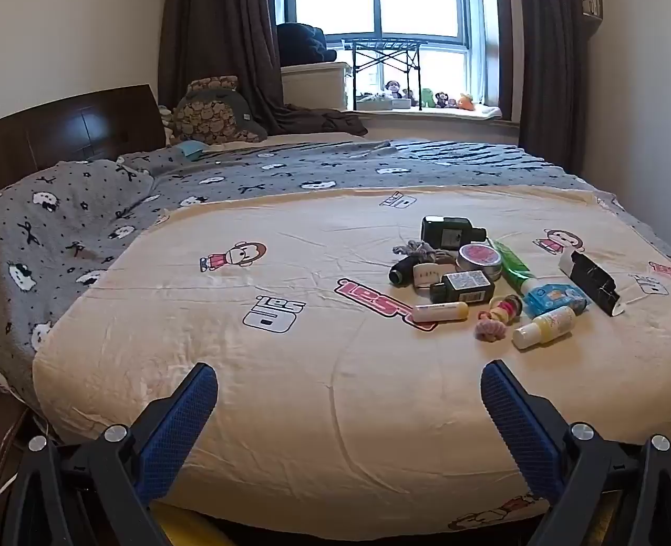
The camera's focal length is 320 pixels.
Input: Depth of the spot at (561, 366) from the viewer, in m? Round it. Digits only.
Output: 0.3
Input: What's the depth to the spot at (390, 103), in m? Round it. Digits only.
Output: 1.8
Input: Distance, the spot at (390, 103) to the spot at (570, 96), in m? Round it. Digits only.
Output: 1.1
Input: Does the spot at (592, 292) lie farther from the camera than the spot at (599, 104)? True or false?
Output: false
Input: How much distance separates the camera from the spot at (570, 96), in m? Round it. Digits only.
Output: 1.3
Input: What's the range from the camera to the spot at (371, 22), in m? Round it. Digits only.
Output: 1.9
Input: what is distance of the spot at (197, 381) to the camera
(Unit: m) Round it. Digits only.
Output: 0.1
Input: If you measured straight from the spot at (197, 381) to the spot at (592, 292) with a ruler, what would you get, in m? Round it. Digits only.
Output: 0.5
